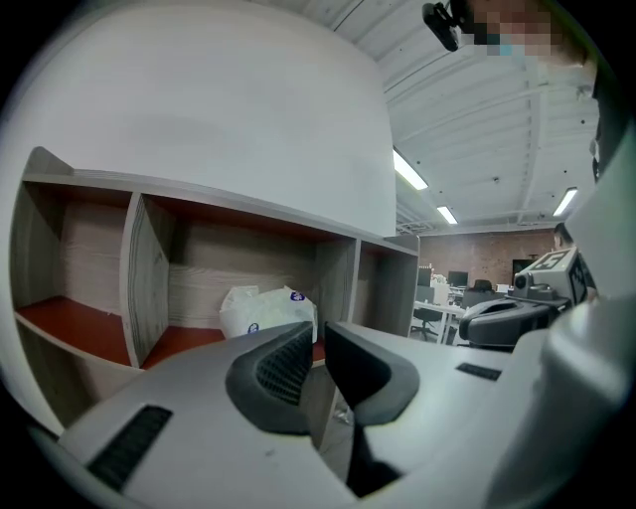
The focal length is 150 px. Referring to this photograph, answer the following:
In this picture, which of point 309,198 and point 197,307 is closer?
point 197,307

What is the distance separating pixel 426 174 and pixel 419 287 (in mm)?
1952

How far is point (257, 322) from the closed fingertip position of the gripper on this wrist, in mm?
148

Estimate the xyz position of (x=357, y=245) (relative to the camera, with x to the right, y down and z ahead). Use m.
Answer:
(0.065, -0.013, 0.246)

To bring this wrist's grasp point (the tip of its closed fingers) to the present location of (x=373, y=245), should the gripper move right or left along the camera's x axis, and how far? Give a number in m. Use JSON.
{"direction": "right", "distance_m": 0.102}

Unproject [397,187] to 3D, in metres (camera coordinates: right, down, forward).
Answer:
(1.611, -1.347, 2.739)

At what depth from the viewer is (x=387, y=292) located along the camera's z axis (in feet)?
1.440

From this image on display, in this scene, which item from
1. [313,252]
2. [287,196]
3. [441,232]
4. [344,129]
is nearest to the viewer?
[287,196]

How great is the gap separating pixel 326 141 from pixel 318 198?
18.7cm

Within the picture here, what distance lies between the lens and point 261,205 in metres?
0.283

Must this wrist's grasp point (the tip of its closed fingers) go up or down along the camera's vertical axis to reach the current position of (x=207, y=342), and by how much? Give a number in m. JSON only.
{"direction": "down", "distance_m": 0.095}

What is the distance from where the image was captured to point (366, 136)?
0.470 meters

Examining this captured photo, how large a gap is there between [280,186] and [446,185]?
11.114ft

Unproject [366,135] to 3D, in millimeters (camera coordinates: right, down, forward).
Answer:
(181, -446, 471)

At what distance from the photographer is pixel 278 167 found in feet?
1.002

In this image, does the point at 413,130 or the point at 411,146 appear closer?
the point at 413,130

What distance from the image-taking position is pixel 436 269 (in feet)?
13.667

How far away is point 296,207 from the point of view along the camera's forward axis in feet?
1.086

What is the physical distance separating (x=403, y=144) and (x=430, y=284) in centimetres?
212.3

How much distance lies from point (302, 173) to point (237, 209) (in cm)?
23.9

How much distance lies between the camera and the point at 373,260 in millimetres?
462

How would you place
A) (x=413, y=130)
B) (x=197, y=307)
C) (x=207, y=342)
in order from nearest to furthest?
(x=207, y=342), (x=197, y=307), (x=413, y=130)

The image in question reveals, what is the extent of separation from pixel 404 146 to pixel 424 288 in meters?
2.125

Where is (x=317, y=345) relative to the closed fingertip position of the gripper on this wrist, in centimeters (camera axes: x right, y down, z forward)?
(-1.0, 11.6, 13.8)

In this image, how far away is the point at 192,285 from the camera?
22.3 centimetres

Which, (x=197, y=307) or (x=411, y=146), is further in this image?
(x=411, y=146)

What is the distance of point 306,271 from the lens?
34.7 cm
